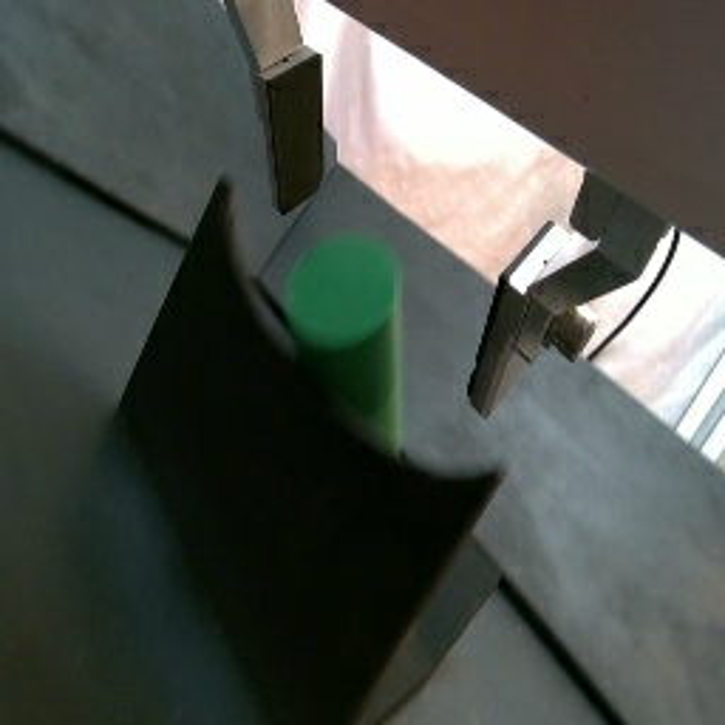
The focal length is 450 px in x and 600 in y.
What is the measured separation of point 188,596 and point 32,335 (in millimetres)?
99

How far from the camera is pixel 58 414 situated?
140 mm

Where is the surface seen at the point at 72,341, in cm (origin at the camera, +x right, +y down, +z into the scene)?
(-11.2, -0.7, 17.5)

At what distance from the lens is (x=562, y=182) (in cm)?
53.7

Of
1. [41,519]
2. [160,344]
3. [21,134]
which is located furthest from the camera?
[21,134]

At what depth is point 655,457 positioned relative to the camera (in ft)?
1.164

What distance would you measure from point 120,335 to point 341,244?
0.417ft

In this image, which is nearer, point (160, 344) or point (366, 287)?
point (366, 287)

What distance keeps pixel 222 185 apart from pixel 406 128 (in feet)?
1.802

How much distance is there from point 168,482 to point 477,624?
0.174 metres

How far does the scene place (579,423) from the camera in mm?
370

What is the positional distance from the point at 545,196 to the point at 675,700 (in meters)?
0.421

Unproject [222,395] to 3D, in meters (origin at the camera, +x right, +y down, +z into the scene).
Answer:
(-0.041, 0.007, 0.139)

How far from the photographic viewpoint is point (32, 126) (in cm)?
28.7

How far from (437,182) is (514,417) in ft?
1.082

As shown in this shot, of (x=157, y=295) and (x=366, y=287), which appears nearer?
(x=366, y=287)

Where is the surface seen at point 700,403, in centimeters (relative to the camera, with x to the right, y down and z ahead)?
(32.8, 2.7, 41.5)

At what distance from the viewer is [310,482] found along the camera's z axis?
11.7cm

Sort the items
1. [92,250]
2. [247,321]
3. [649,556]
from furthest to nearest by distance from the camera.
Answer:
[649,556] → [92,250] → [247,321]

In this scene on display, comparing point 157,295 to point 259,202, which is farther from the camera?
point 259,202

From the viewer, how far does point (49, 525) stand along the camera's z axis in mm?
111

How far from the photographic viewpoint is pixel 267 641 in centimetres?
11.7

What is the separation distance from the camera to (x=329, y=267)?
12.9 centimetres
